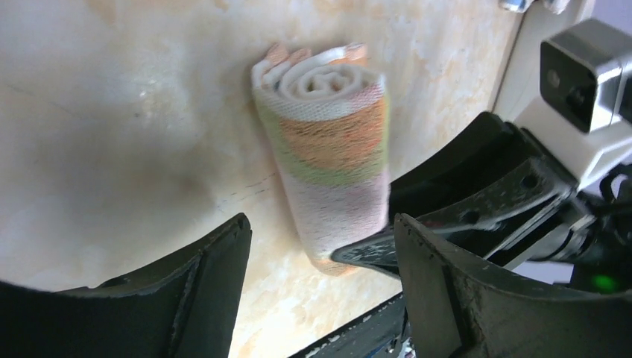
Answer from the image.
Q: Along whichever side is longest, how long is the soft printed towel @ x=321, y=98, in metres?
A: Looks like 0.11 metres.
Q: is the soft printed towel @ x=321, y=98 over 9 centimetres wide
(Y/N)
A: N
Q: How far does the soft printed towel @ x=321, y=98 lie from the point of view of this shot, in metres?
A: Roughly 0.14 metres from the viewpoint.
